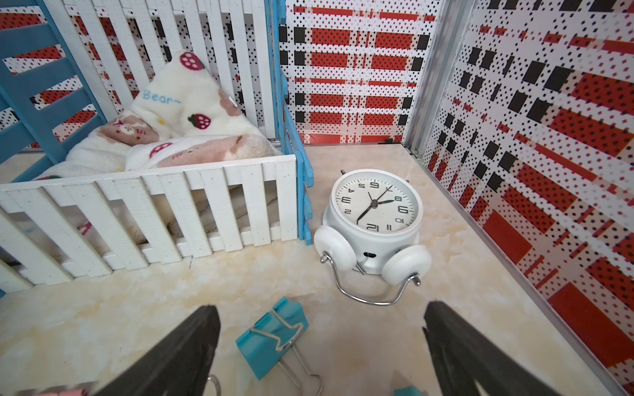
end-effector offset to the teal binder clip at [276, 332] - 3.4 cm left, 7.7 cm down and 4.6 cm forward.
L/R offset to the white alarm clock - 4.4 cm right.
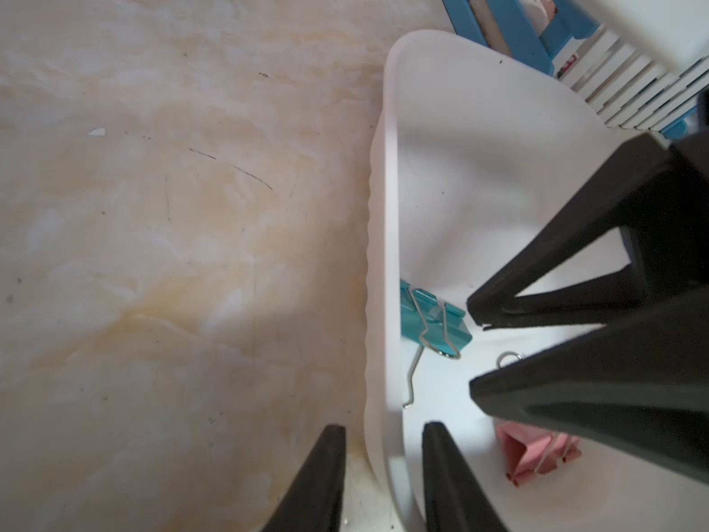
L/R offset to the teal clip - 3.0 cm right.
